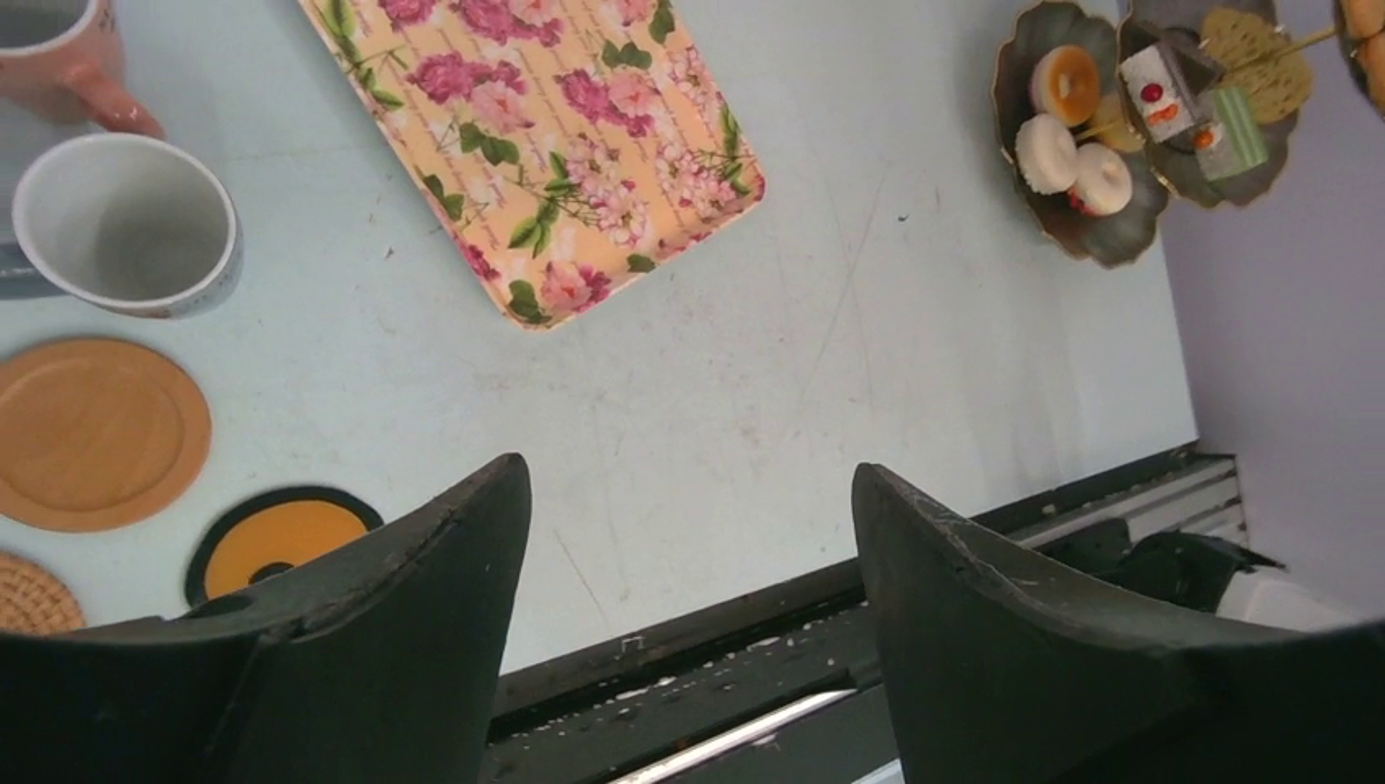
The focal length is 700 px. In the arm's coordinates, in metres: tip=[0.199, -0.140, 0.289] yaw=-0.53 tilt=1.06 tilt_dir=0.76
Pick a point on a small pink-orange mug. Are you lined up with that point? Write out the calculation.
Small pink-orange mug: at (64, 56)
Going straight down, the gripper lands at: (475, 476)
Offset right in the picture ≈ -0.169 m
Offset up in the picture ≈ 0.160 m
Picture right, in the arm's axes = (cos(yaw), sin(yaw)) = (cos(-0.53), sin(-0.53)) = (0.863, -0.506)
Picture up, in the arm's axes = (-sin(yaw), cos(yaw)) = (0.506, 0.863)
Move = offset right × picture right + offset up × picture up = -0.169 × (0.863, -0.506) + 0.160 × (0.506, 0.863) = (-0.065, 0.224) m
New position = tip + move = (0.199, -0.140) + (-0.065, 0.224) = (0.134, 0.084) m
Length of the move = √((-0.065)² + 0.224²) = 0.233 m
Lined up (within 0.02 m)? 0.233 ≥ 0.02, so no
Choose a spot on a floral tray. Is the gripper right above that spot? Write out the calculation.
Floral tray: at (556, 118)
Going straight down, the gripper lands at: (475, 476)
Offset right in the picture ≈ 0.041 m
Offset up in the picture ≈ 0.222 m
Picture right, in the arm's axes = (cos(yaw), sin(yaw)) = (cos(-0.53), sin(-0.53)) = (0.863, -0.506)
Picture up, in the arm's axes = (-sin(yaw), cos(yaw)) = (0.506, 0.863)
Move = offset right × picture right + offset up × picture up = 0.041 × (0.863, -0.506) + 0.222 × (0.506, 0.863) = (0.148, 0.171) m
New position = tip + move = (0.199, -0.140) + (0.148, 0.171) = (0.347, 0.031) m
Length of the move = √(0.148² + 0.171²) = 0.226 m
Lined up (within 0.02 m)? 0.226 ≥ 0.02, so no
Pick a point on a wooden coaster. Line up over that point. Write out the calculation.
Wooden coaster: at (103, 407)
Going straight down, the gripper lands at: (475, 476)
Offset right in the picture ≈ -0.170 m
Offset up in the picture ≈ 0.033 m
Picture right, in the arm's axes = (cos(yaw), sin(yaw)) = (cos(-0.53), sin(-0.53)) = (0.863, -0.506)
Picture up, in the arm's axes = (-sin(yaw), cos(yaw)) = (0.506, 0.863)
Move = offset right × picture right + offset up × picture up = -0.170 × (0.863, -0.506) + 0.033 × (0.506, 0.863) = (-0.130, 0.114) m
New position = tip + move = (0.199, -0.140) + (-0.130, 0.114) = (0.069, -0.026) m
Length of the move = √((-0.130)² + 0.114²) = 0.173 m
Lined up to begin with (within 0.02 m)? 0.173 ≥ 0.02, so no
